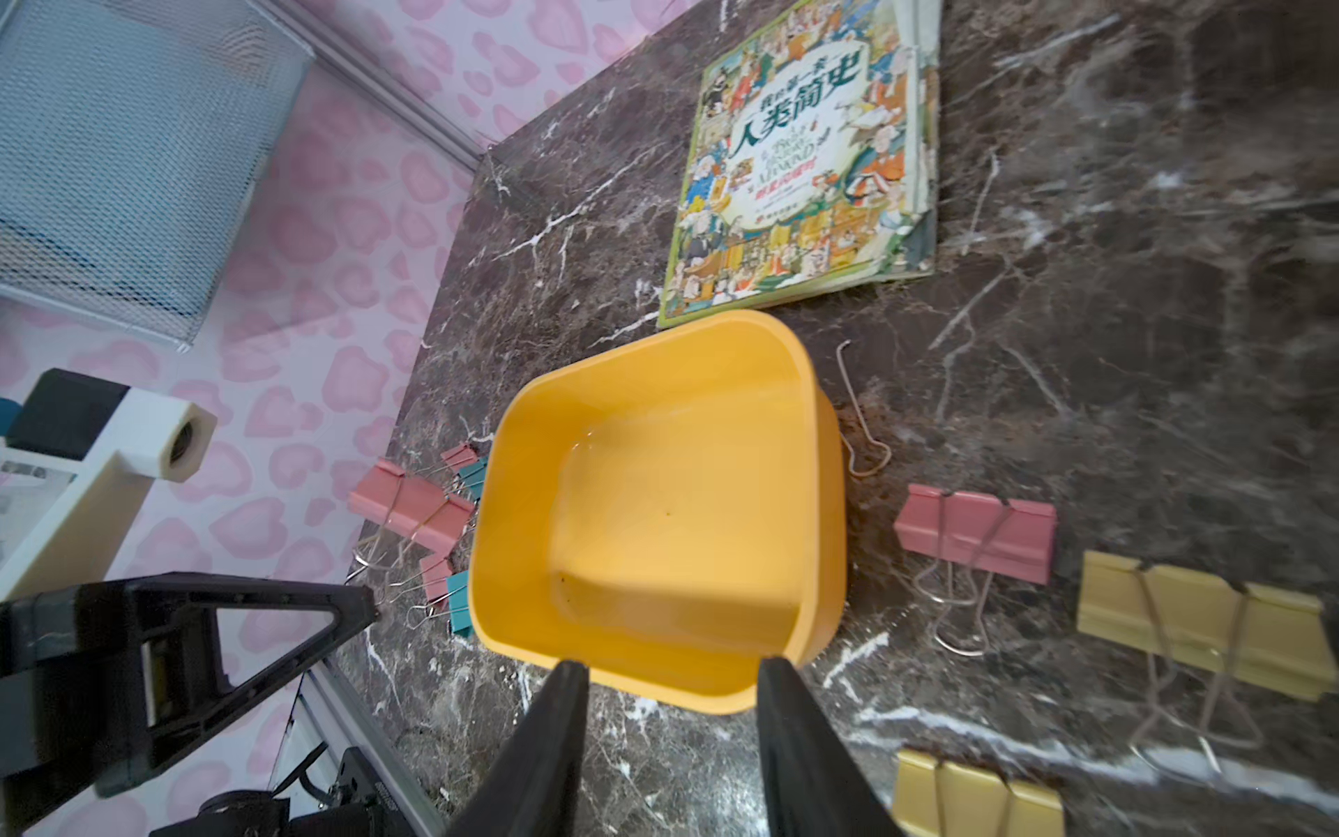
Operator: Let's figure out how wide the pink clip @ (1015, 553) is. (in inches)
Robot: 1.1 inches
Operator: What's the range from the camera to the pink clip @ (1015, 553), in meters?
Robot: 0.170 meters
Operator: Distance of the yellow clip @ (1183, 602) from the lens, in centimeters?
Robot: 14.5 centimeters
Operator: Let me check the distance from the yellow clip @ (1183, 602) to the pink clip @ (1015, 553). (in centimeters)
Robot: 4.2 centimeters
